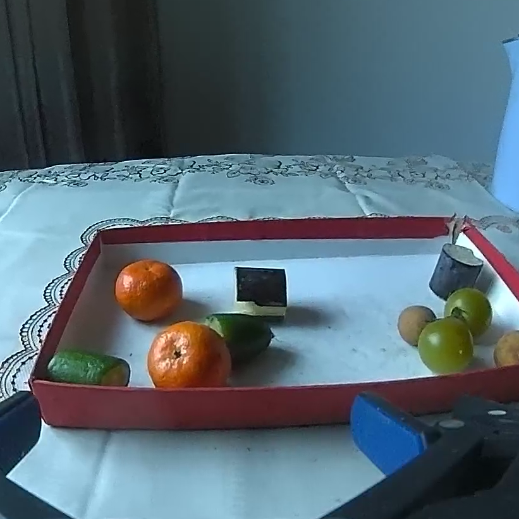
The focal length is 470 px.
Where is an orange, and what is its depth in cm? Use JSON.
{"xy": [190, 354], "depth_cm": 23.1}
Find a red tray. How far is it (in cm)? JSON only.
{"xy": [355, 272], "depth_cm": 35.7}
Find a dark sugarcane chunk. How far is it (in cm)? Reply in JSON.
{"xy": [457, 269], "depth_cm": 30.3}
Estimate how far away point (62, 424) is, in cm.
23.4
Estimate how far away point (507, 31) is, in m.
0.87
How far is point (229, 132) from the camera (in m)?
1.28
